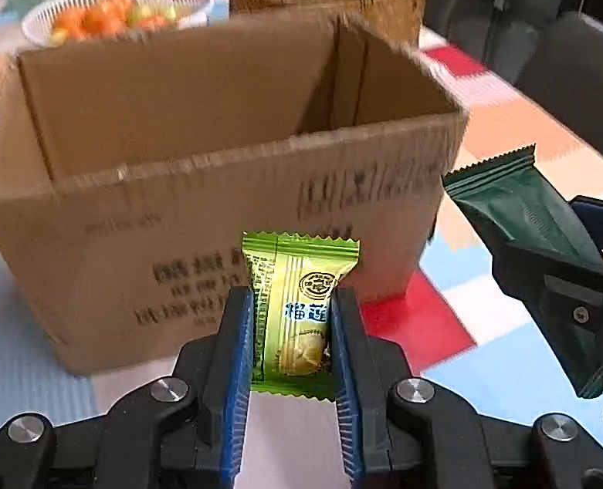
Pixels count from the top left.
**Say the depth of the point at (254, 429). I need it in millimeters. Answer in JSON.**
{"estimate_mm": 257}

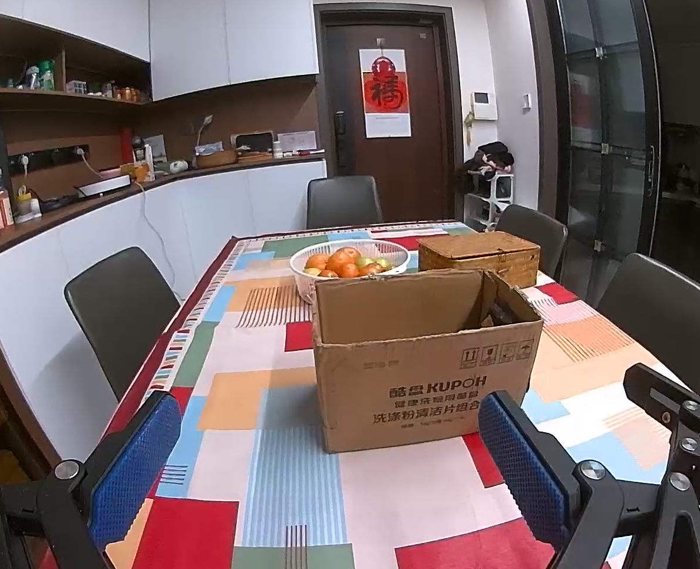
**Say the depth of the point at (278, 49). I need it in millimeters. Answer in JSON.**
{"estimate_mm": 1731}

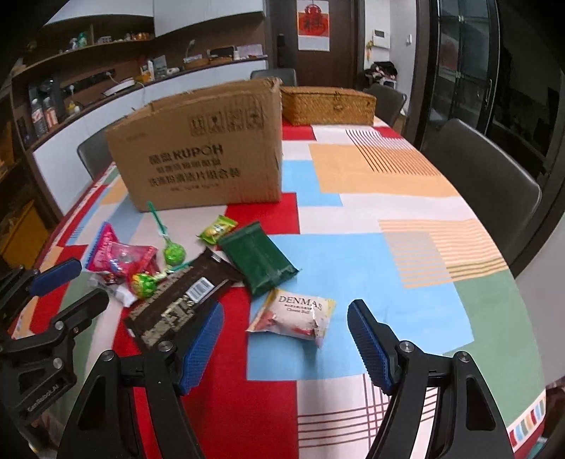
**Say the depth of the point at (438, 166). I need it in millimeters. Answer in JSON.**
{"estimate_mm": 454}

